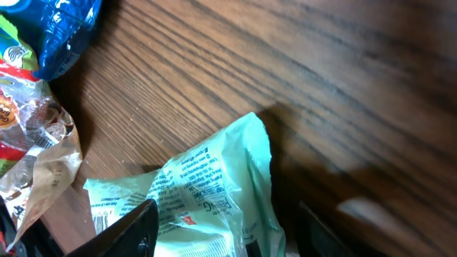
1. Estimate the offset from the camera to the snack pouch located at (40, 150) in centimetres, expressed along x right, y down, z forward.
(-13.8, 1.8, 17.0)
2. Measured from the gripper fingertips, where does the pale green packet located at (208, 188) sit? Use centimetres and the camera axes x right, y down, z forward, and give x, y, z.
(-0.6, -1.2, -0.8)
